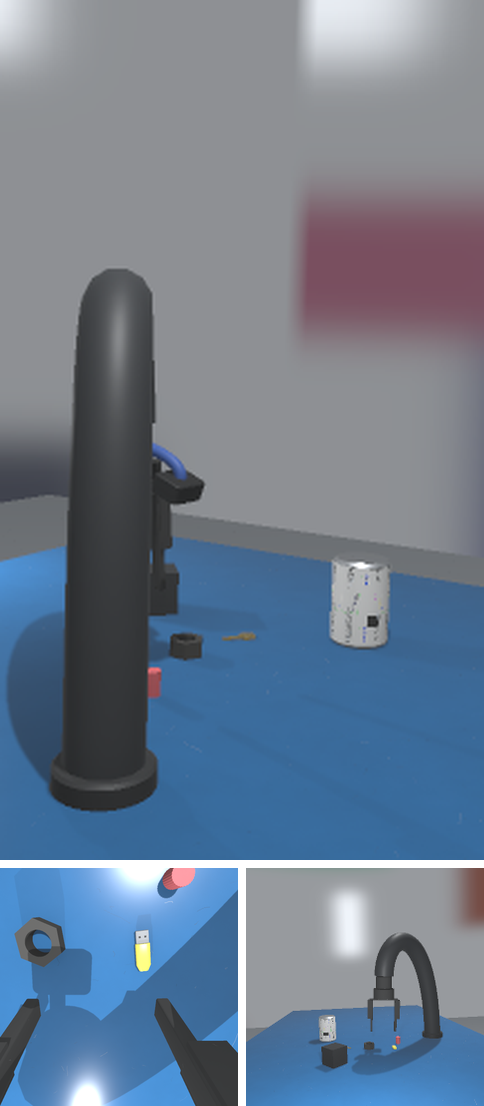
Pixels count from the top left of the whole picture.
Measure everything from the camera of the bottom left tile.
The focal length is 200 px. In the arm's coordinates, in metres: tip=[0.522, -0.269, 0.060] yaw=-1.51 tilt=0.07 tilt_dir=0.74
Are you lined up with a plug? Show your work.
Plug: pixel (142, 950)
Spot straight below the gripper: (100, 974)
Offset right in the picture ≈ 0.041 m
Offset up in the picture ≈ 0.028 m
Picture right, in the arm's axes = (cos(yaw), sin(yaw)) = (cos(-1.51), sin(-1.51)) = (0.061, -0.998)
Picture up, in the arm's axes = (-sin(yaw), cos(yaw)) = (0.998, 0.061)
Move = offset right * picture right + offset up * picture up = 0.041 * (0.061, -0.998) + 0.028 * (0.998, 0.061) = (0.030, -0.039) m
Target = tip + move = (0.522, -0.269) + (0.030, -0.039) = (0.552, -0.308) m
Length of the move = sqrt(0.030^2 + (-0.039)^2) = 0.049 m
Lined up (within 0.02 m)? 0.049 >= 0.02, so no
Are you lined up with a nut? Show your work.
Nut: pixel (28, 945)
Spot straight below the gripper: (100, 974)
Offset right in the picture ≈ -0.068 m
Offset up in the picture ≈ 0.033 m
Picture right, in the arm's axes = (cos(yaw), sin(yaw)) = (cos(-1.51), sin(-1.51)) = (0.061, -0.998)
Picture up, in the arm's axes = (-sin(yaw), cos(yaw)) = (0.998, 0.061)
Move = offset right * picture right + offset up * picture up = -0.068 * (0.061, -0.998) + 0.033 * (0.998, 0.061) = (0.029, 0.070) m
Target = tip + move = (0.522, -0.269) + (0.029, 0.070) = (0.551, -0.199) m
Length of the move = sqrt(0.029^2 + 0.070^2) = 0.076 m
Lined up (within 0.02 m)? 0.076 >= 0.02, so no
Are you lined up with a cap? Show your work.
Cap: pixel (178, 878)
Spot straight below the gripper: (100, 974)
Offset right in the picture ≈ 0.060 m
Offset up in the picture ≈ 0.087 m
Picture right, in the arm's axes = (cos(yaw), sin(yaw)) = (cos(-1.51), sin(-1.51)) = (0.061, -0.998)
Picture up, in the arm's axes = (-sin(yaw), cos(yaw)) = (0.998, 0.061)
Move = offset right * picture right + offset up * picture up = 0.060 * (0.061, -0.998) + 0.087 * (0.998, 0.061) = (0.090, -0.055) m
Target = tip + move = (0.522, -0.269) + (0.090, -0.055) = (0.612, -0.324) m
Length of the move = sqrt(0.090^2 + (-0.055)^2) = 0.105 m
Lined up (within 0.02 m)? 0.105 >= 0.02, so no
